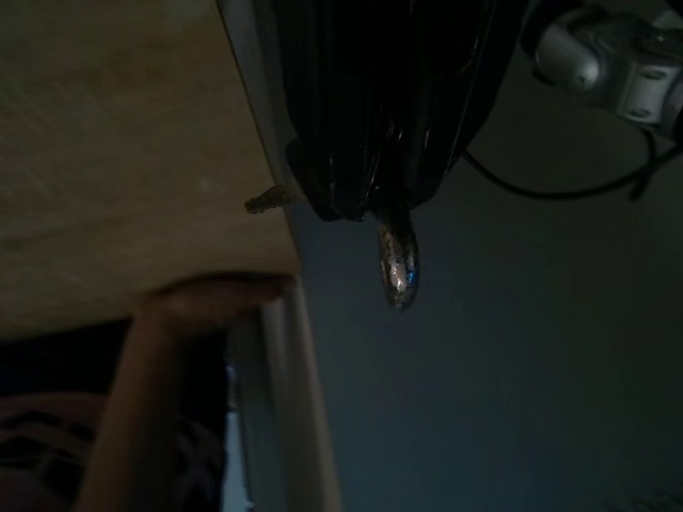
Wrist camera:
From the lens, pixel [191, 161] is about 25 centimeters away.
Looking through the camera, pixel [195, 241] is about 33 centimeters away.
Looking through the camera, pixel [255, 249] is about 36 centimeters away.
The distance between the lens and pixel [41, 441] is 37 centimeters.
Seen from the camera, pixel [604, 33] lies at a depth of 29 centimeters.
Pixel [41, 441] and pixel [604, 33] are 56 centimeters apart.
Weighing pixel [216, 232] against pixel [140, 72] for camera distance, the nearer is pixel [140, 72].
